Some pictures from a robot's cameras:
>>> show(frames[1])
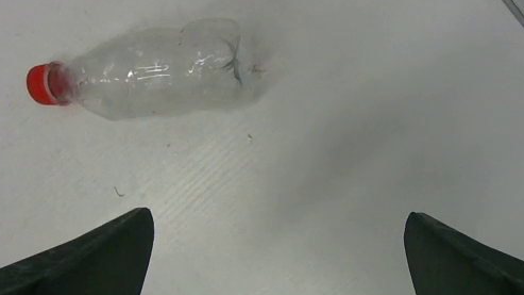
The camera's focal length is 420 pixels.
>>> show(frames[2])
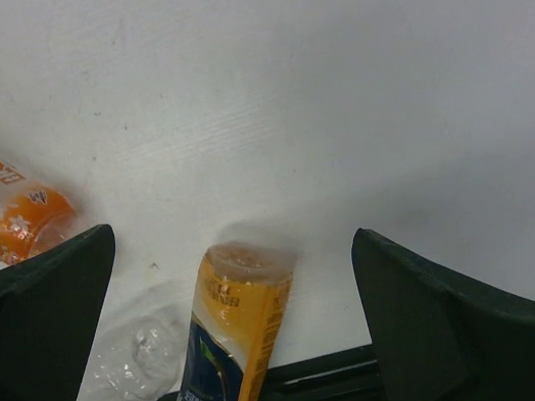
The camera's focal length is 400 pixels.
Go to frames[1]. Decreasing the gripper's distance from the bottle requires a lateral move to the left.
